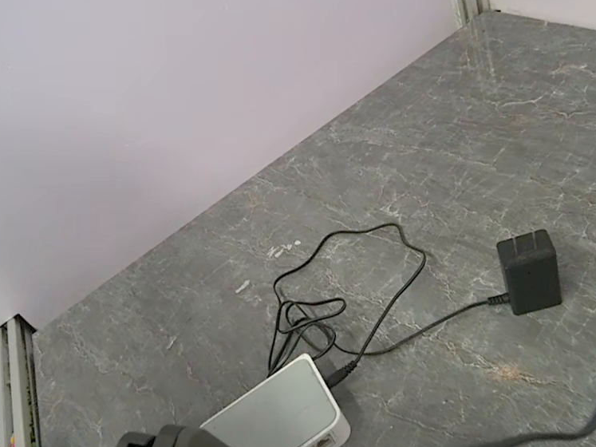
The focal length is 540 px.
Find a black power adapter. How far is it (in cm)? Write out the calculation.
Location: (529, 278)
Endpoints: (523, 234), (536, 310)
Apparent size = √((536 − 523)² + (310 − 234)²) = 77 px
Real size ≈ 5.5 cm
Depth = focal length × real size / apparent size = 540 × 5.5 / 77 = 38.6 cm
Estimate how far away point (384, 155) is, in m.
0.597
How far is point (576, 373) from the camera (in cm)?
34.7
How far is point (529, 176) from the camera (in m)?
0.486
